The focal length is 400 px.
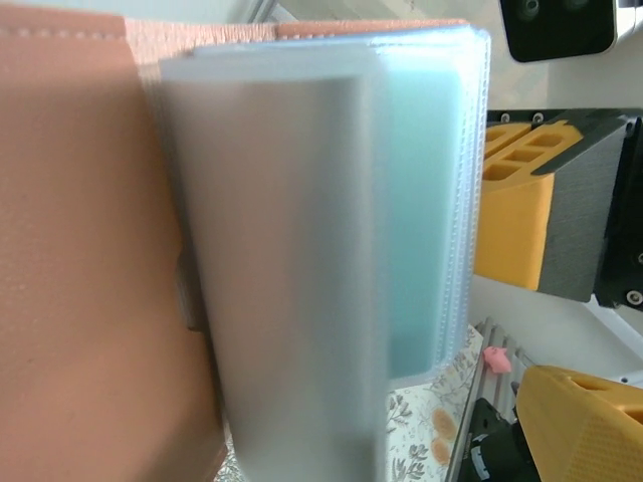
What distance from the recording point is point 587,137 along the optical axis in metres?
0.12

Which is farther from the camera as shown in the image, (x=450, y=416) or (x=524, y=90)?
(x=524, y=90)

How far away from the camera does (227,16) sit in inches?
30.46

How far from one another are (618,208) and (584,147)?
0.118 feet

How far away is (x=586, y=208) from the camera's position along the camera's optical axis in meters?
0.12

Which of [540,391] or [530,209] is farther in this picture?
[530,209]

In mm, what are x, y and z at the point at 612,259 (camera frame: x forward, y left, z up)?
(138, -104, -6)

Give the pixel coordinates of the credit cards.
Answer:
(417, 200)

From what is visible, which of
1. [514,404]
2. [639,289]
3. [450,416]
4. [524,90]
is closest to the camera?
[639,289]

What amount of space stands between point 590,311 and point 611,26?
2.332 ft

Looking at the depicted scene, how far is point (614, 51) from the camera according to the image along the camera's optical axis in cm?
14.0

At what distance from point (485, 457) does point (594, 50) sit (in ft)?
1.49

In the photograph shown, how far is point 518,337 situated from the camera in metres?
0.76

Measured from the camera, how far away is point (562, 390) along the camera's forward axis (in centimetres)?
7.7

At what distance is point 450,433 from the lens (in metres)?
0.48

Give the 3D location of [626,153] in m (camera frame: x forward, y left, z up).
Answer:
(0.127, -0.100, 0.029)

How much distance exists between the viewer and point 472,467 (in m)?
0.45

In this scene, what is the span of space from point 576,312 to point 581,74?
691 mm
